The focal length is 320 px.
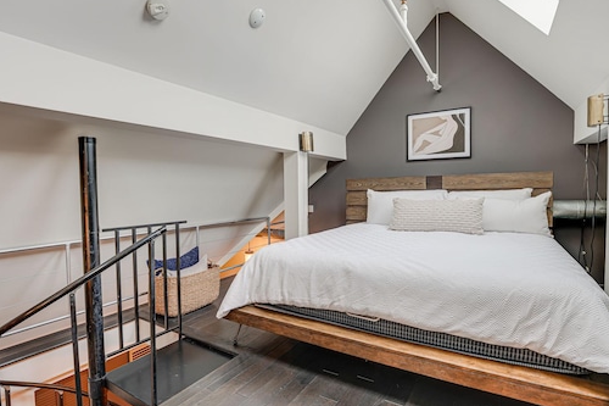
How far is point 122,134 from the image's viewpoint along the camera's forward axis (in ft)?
7.25

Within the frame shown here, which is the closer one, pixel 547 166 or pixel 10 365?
pixel 10 365

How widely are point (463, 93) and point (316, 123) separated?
5.42ft

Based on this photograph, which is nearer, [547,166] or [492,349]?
[492,349]

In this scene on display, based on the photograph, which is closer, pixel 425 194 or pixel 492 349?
pixel 492 349

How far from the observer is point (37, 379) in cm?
228

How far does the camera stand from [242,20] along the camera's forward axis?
80.2 inches

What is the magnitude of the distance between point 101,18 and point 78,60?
0.24 m

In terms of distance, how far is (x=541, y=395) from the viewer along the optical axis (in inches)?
51.0

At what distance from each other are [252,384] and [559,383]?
4.79ft

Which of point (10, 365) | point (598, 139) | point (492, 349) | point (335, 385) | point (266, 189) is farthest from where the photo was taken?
point (266, 189)

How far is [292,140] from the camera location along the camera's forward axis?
322 centimetres

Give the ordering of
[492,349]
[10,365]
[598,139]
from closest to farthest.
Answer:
[492,349] → [10,365] → [598,139]

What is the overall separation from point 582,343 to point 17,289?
3.27 meters

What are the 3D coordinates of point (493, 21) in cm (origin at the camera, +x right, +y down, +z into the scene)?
(167, -160, 279)

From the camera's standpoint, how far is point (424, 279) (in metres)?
1.56

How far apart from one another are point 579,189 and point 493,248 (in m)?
1.81

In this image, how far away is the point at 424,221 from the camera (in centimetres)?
281

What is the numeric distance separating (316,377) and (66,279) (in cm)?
203

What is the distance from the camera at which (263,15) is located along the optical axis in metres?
2.09

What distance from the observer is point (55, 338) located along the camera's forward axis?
2487mm

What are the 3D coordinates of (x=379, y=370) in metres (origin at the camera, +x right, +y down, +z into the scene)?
(0.46, 1.02, 1.92)

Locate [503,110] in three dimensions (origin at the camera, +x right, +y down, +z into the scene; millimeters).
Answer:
(2095, -971, 3324)
